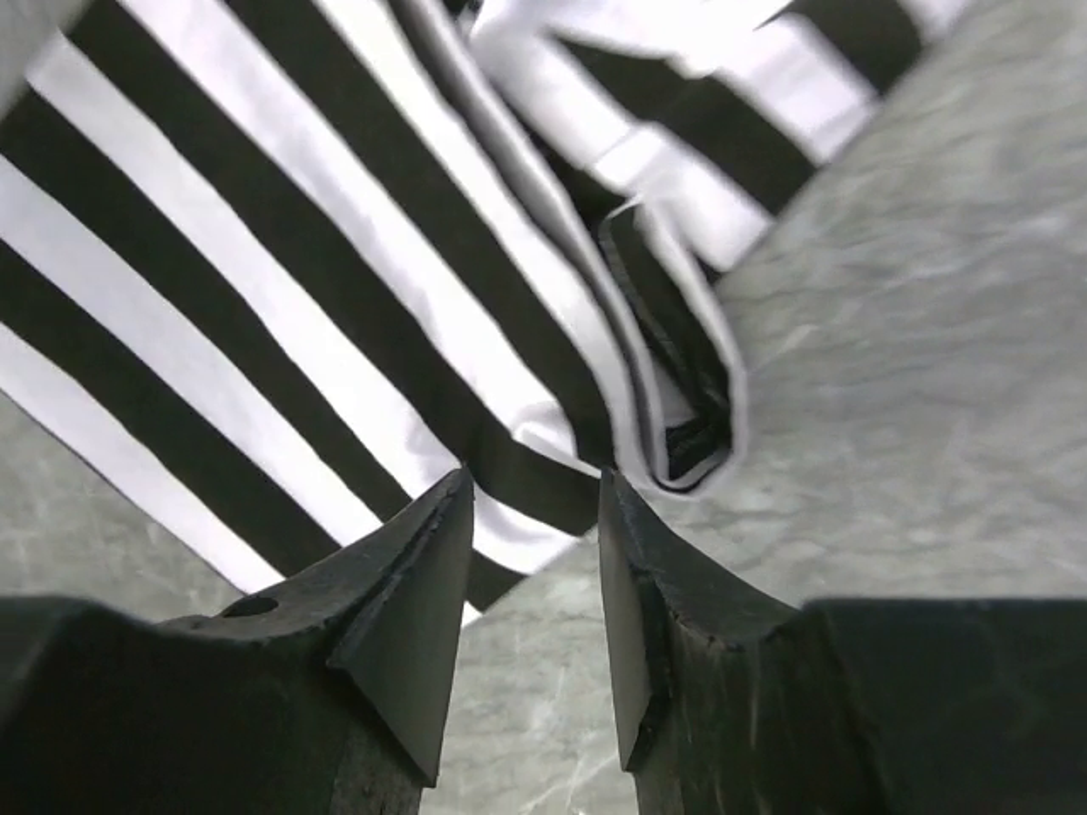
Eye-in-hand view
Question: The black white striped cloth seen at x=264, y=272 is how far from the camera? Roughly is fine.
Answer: 192mm.

